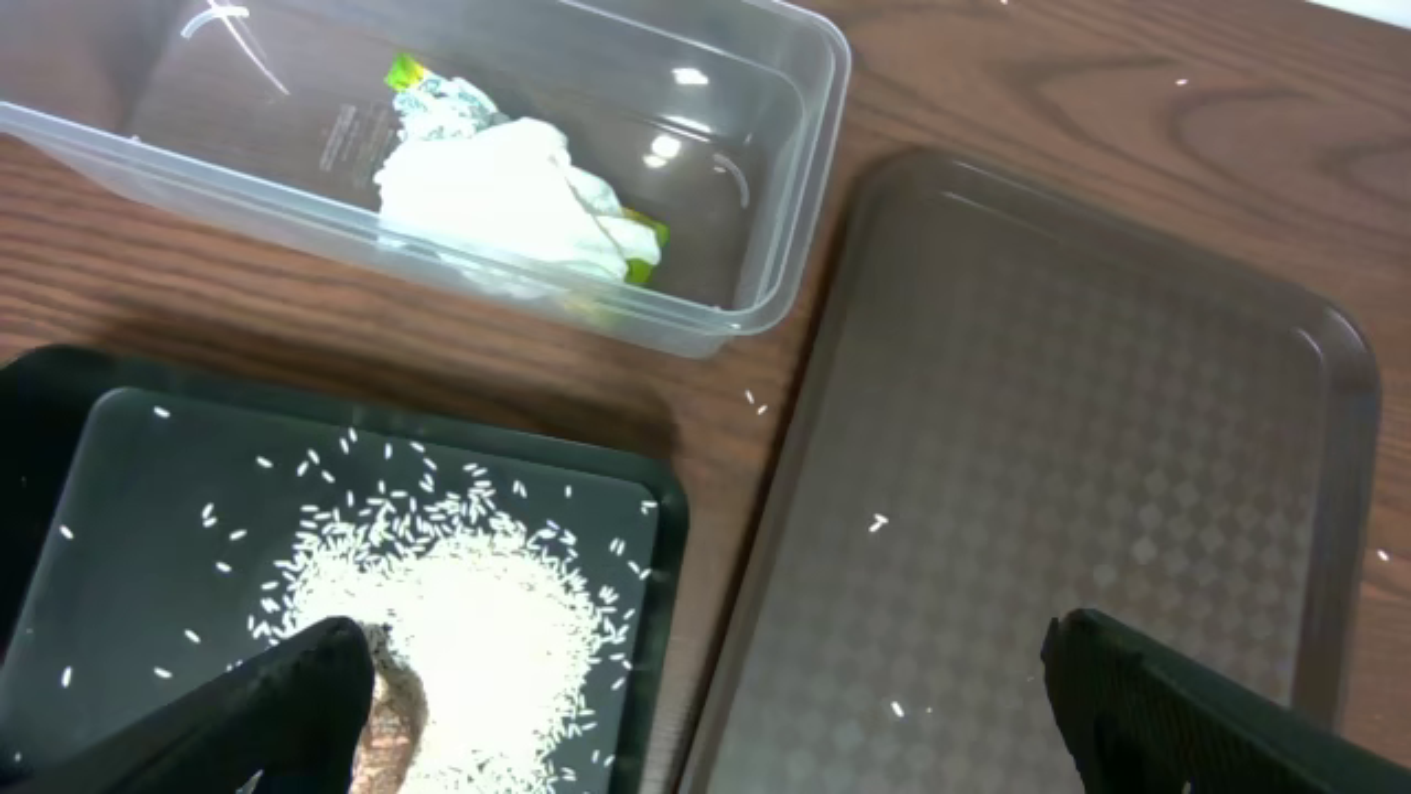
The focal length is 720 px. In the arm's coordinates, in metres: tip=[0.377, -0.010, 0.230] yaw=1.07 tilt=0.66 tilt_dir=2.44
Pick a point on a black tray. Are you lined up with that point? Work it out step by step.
Black tray: pixel (128, 585)
Where the gripper would land if lowered straight down: (625, 568)
Offset right in the picture ~ -0.207 m
Offset up in the picture ~ -0.009 m
Picture right, in the arm's axes = (cos(yaw), sin(yaw)) = (cos(1.07), sin(1.07)) = (0.480, 0.877)
Picture up, in the arm's axes = (-sin(yaw), cos(yaw)) = (-0.877, 0.480)
Move = offset right * picture right + offset up * picture up = -0.207 * (0.480, 0.877) + (-0.009) * (-0.877, 0.480) = (-0.091, -0.186) m
Goal = tip + move = (0.377, -0.010) + (-0.091, -0.186) = (0.286, -0.196) m
Distance to move = sqrt((-0.091)**2 + (-0.186)**2) = 0.207 m
Lined up (within 0.02 m)? 0.207 >= 0.02, so no
